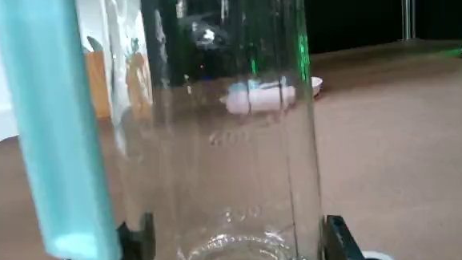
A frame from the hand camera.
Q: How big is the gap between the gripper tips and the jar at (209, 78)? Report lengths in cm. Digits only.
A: 7.7
